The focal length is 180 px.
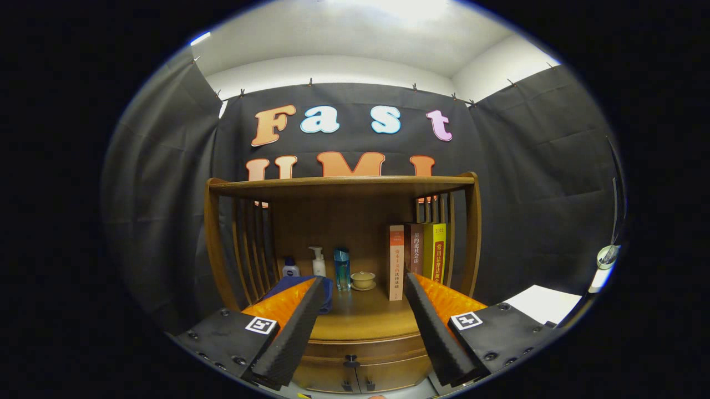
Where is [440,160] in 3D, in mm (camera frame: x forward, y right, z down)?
(1022, 500, -328)

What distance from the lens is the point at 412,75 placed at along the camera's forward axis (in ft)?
4.036

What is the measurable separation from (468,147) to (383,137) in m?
0.652

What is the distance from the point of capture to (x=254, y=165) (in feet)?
2.950

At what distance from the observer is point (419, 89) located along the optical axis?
3.890 feet

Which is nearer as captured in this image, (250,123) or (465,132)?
(250,123)

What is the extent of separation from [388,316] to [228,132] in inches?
55.78

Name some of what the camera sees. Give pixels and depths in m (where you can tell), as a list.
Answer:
- blue cloth [327, 293]
- saucer [363, 288]: 0.575 m
- white pump bottle [318, 262]: 0.602 m
- wooden cabinet [363, 327]: 0.356 m
- small bottle [290, 268]: 0.587 m
- wooden shelf [344, 183]: 0.317 m

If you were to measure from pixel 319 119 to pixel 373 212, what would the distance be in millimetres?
754

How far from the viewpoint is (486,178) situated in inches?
41.49

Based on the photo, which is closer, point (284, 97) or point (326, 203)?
point (326, 203)

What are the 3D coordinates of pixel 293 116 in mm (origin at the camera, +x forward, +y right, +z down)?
(950, -421, -649)

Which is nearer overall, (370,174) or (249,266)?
(249,266)

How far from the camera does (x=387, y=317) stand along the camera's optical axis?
399 mm

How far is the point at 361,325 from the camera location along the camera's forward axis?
1.205ft

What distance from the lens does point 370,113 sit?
101.2cm

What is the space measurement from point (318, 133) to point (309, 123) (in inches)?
4.50

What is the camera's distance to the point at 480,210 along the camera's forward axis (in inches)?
12.63
